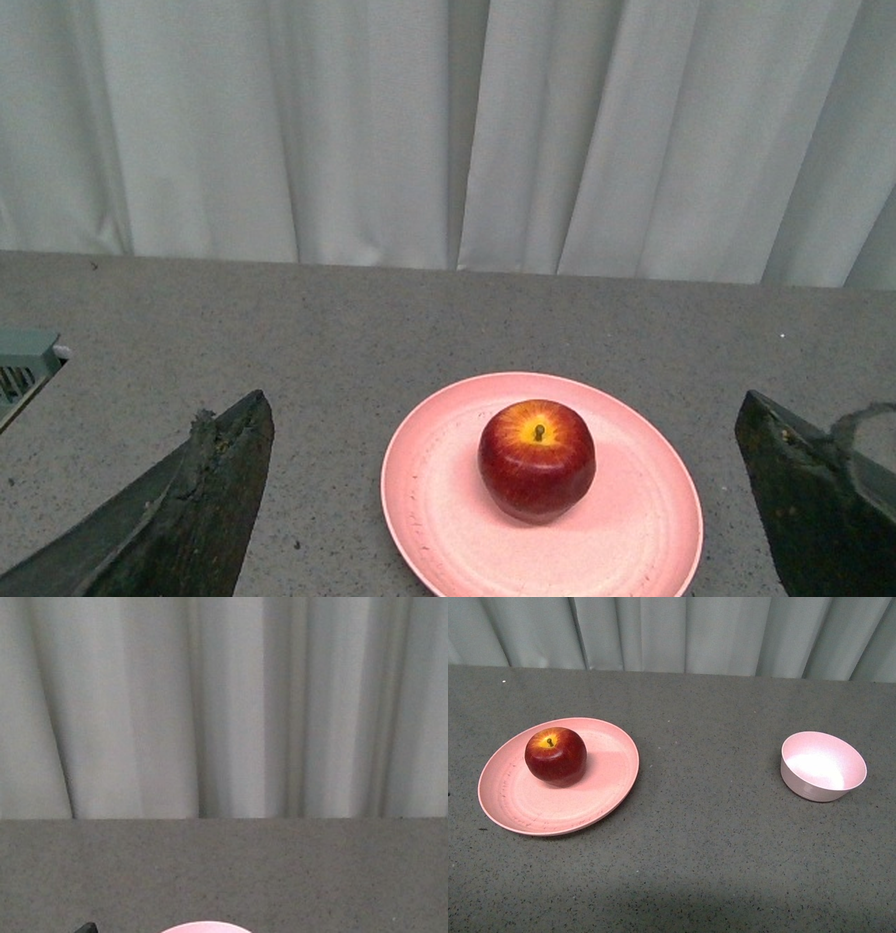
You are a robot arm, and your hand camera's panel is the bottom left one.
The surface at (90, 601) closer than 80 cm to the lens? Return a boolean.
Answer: true
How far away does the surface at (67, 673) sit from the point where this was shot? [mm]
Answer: 649 mm
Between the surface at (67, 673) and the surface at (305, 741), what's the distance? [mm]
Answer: 312 mm
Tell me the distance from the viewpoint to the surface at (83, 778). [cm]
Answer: 71.1 cm
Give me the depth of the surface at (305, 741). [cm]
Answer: 69.7 cm
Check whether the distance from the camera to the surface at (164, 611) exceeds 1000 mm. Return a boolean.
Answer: false
